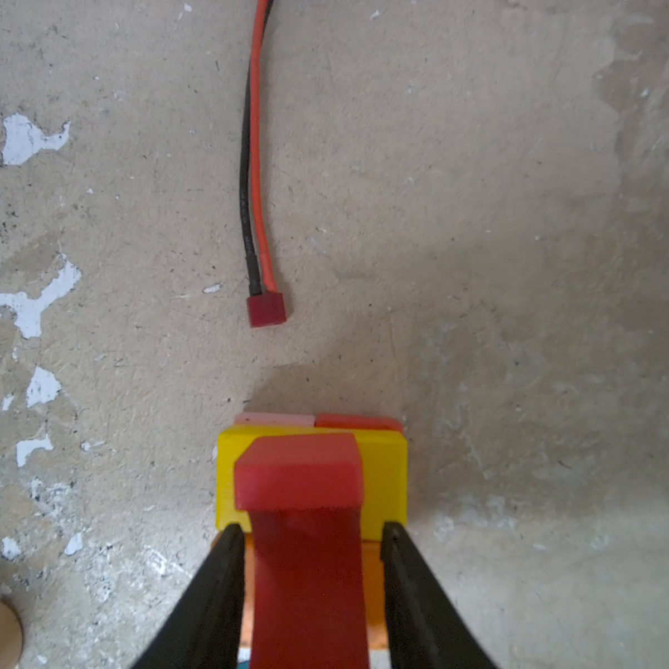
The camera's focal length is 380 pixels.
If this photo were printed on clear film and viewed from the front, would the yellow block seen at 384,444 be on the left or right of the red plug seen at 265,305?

Right

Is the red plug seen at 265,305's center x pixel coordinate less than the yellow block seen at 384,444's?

Yes

